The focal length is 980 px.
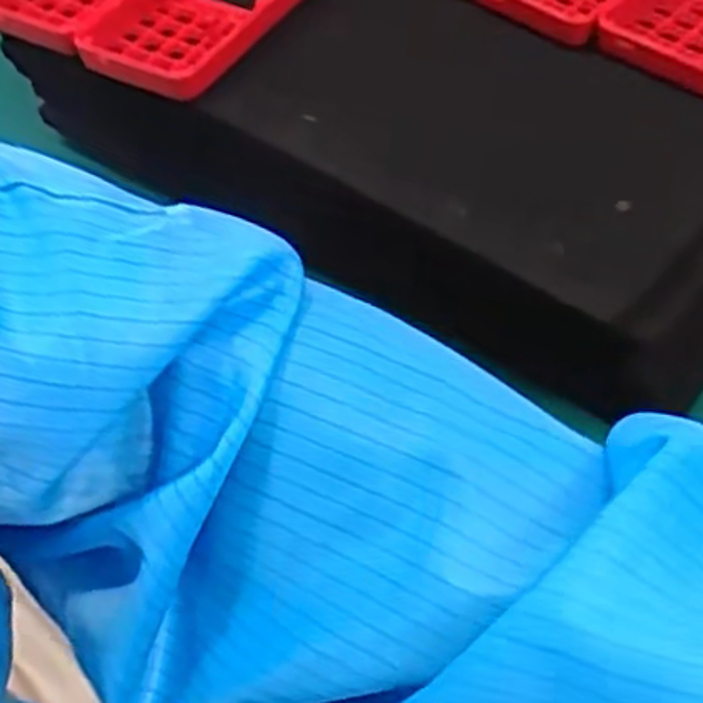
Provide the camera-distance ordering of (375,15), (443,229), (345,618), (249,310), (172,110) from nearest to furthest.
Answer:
(345,618) → (249,310) → (443,229) → (172,110) → (375,15)

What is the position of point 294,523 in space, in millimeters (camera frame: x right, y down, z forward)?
(-13, 40, 223)

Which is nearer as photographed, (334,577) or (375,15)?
(334,577)

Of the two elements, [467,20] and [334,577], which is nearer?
[334,577]

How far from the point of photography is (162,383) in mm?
233

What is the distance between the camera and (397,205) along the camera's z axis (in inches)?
14.21

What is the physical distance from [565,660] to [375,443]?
2.60 inches

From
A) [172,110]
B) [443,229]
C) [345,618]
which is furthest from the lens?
[172,110]

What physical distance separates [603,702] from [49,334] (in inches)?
5.33

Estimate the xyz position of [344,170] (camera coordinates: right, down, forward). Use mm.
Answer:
(-2, -67, 372)

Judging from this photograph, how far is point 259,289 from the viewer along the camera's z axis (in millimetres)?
237

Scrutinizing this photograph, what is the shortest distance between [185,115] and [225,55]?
0.03 metres

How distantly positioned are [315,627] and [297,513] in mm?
26

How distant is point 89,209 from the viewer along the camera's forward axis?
0.23 metres

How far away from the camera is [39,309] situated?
0.21m

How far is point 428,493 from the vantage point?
0.697ft

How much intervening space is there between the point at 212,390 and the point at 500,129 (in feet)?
0.86

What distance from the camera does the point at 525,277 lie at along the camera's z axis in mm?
335

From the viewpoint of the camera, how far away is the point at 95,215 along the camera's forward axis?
0.766 feet

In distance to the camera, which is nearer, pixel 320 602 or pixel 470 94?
pixel 320 602

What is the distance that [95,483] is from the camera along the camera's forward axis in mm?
242

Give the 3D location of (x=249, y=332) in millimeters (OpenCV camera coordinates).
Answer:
(-24, -4, 233)

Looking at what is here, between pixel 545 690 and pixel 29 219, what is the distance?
15.1 centimetres
